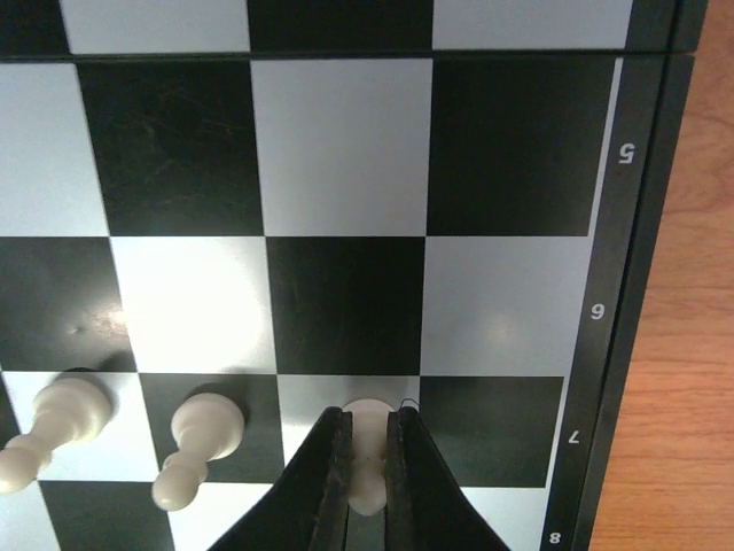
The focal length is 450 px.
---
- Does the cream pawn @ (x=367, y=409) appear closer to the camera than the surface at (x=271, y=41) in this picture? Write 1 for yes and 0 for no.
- 0
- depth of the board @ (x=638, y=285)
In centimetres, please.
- About 9.1 cm
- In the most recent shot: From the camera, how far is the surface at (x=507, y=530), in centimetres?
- About 11.4 cm
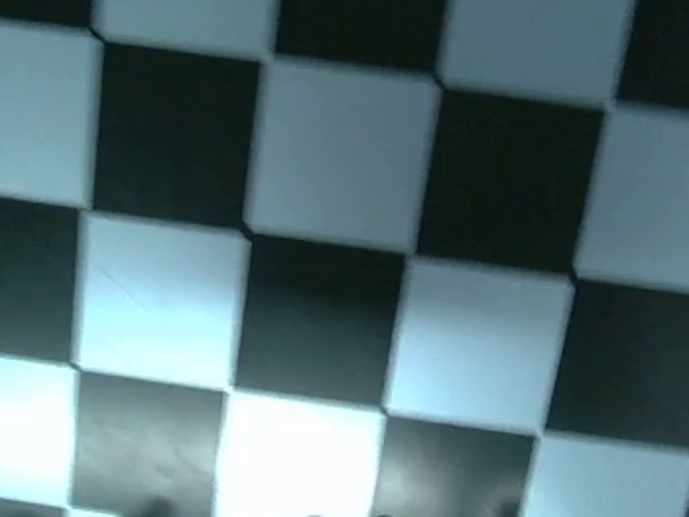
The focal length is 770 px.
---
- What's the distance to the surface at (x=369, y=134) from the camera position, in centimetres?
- About 14.5 cm
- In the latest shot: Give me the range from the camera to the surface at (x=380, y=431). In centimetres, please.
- About 15.5 cm
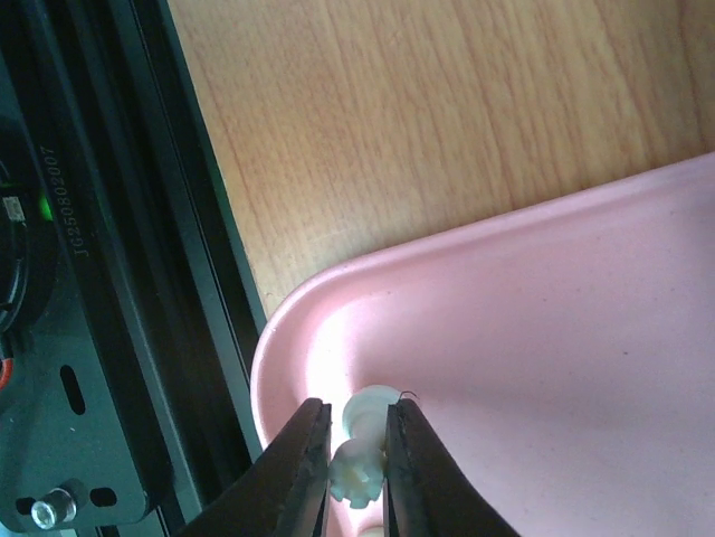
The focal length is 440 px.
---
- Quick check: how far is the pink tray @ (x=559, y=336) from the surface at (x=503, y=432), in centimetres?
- About 2.6 cm
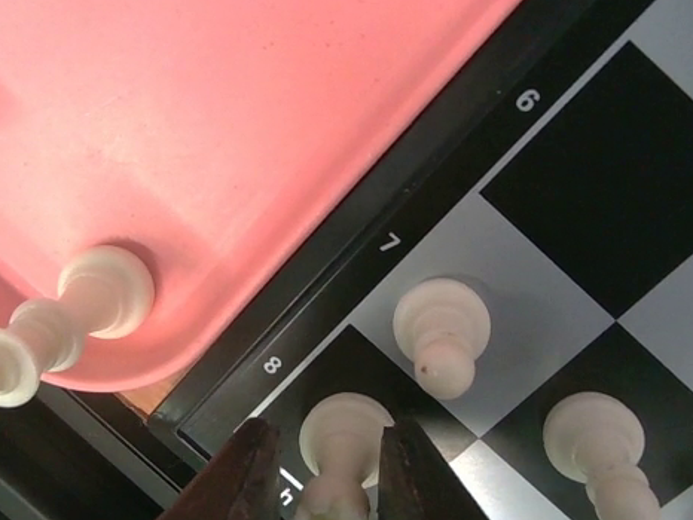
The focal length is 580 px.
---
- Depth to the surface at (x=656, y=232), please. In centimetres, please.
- About 9.4 cm
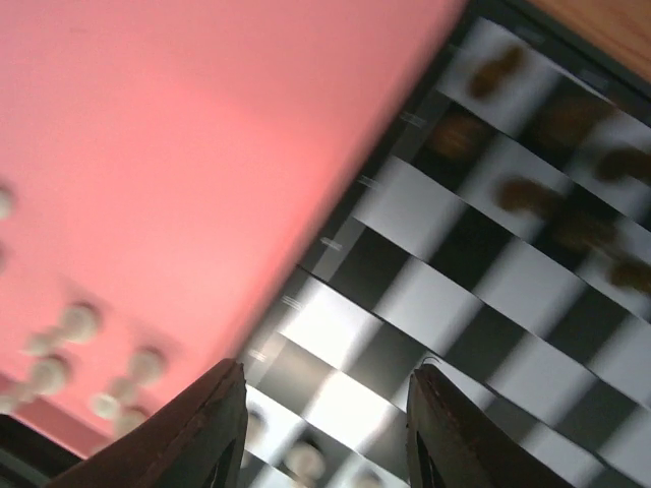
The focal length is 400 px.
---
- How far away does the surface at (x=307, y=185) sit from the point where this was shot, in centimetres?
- About 18.6 cm
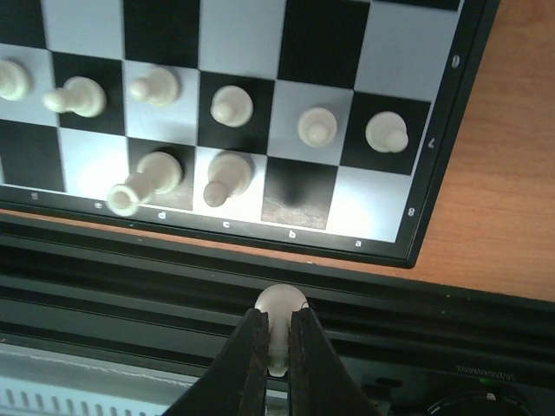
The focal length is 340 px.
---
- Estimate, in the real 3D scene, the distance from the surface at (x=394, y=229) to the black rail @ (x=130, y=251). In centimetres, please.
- About 16.1 cm
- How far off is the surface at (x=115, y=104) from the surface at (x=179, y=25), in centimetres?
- About 4.3 cm
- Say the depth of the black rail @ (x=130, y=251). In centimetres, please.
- About 21.7 cm
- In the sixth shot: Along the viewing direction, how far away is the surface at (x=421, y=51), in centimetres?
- About 12.9 cm
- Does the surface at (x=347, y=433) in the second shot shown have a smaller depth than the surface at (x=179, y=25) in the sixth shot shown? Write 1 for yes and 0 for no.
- 0
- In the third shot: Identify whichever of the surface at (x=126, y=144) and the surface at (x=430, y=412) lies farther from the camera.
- The surface at (x=126, y=144)
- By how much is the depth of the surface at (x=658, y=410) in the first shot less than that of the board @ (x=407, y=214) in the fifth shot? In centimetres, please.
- 5.6 cm
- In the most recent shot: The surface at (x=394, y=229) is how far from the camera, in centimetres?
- About 15.8 cm
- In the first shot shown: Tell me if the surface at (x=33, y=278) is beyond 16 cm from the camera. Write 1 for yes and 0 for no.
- 0
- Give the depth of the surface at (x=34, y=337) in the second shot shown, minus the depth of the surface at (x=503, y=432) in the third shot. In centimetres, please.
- 5.2 cm
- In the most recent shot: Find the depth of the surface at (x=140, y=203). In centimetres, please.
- About 12.2 cm
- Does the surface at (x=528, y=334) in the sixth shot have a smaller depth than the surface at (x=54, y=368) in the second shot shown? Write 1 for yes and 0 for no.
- 0
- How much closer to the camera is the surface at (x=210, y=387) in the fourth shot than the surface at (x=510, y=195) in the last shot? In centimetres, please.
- 5.3 cm
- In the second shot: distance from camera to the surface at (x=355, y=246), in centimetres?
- About 14.9 cm
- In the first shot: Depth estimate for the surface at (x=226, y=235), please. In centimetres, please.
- About 8.9 cm
